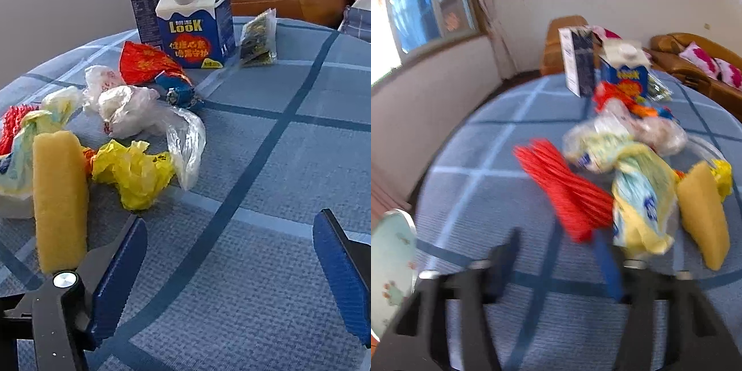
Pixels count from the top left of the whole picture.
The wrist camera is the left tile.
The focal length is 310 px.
(1) distance camera the yellow sponge at (61,196)
Solution: about 7.0 inches
(2) i need the depth for the crumpled yellow bag at (135,174)
Solution: about 7.3 inches
(3) Estimate depth: the red wrapper at (145,62).
Solution: about 12.6 inches
(4) Of the pale plastic bag at (13,171) and the surface at (74,34), which has the smaller depth?
Solution: the pale plastic bag at (13,171)
(5) Please tell me the depth of the surface at (10,250) as seen from the camera.
Solution: about 7.8 inches
(6) What's the spatial distance between the red wrapper at (145,62) and the crumpled yellow bag at (135,174)?
Solution: about 7.3 inches
(7) Farther one, the surface at (137,145) or the surface at (172,74)?
Solution: the surface at (172,74)
(8) Work out how far the surface at (284,245) is from the camera's viewpoint.
Solution: about 6.4 inches
